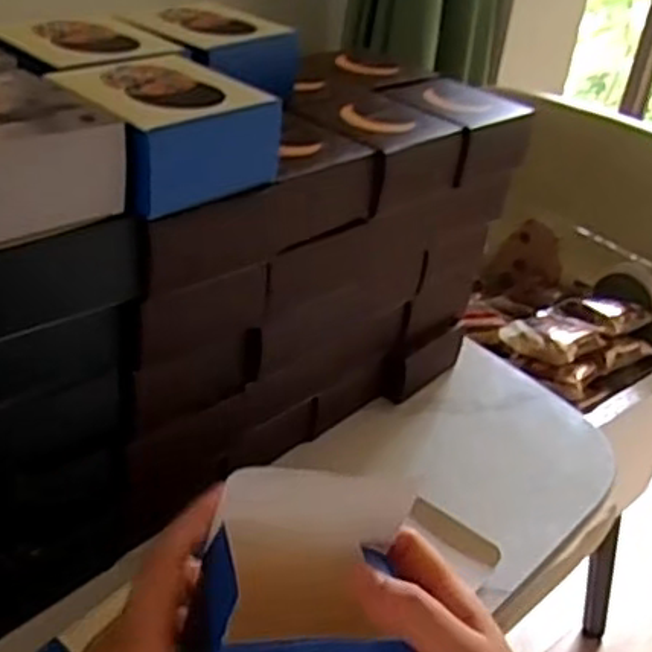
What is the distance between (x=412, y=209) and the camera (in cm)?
57.5

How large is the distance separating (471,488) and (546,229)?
54.2 centimetres

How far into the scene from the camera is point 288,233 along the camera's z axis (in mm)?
487

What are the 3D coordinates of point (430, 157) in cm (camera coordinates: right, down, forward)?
(6.9, -11.1, 55.7)

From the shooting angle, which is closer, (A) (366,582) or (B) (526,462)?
(A) (366,582)

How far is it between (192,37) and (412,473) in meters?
0.33

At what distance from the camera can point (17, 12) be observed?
147.1 centimetres

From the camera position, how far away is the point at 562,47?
157.6 cm

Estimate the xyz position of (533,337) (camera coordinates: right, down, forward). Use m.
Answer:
(0.220, 0.012, 0.893)

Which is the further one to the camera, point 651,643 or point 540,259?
point 651,643

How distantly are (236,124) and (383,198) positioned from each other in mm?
144

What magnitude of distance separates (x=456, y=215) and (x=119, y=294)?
28.7 centimetres

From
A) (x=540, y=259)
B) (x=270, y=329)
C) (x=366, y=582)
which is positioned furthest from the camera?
(x=540, y=259)

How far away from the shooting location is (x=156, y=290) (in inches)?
16.80

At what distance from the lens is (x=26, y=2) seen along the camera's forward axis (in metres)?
1.47

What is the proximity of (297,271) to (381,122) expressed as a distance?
12.6 centimetres

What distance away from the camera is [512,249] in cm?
109.8

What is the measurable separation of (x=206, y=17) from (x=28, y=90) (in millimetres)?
200

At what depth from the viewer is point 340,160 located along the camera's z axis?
0.50 m

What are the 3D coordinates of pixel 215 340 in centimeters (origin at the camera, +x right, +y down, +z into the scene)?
(-6.3, 0.8, 48.7)

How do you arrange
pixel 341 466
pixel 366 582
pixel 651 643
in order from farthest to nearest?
pixel 651 643 → pixel 341 466 → pixel 366 582

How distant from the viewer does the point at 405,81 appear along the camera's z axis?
647mm

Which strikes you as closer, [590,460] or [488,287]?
[590,460]
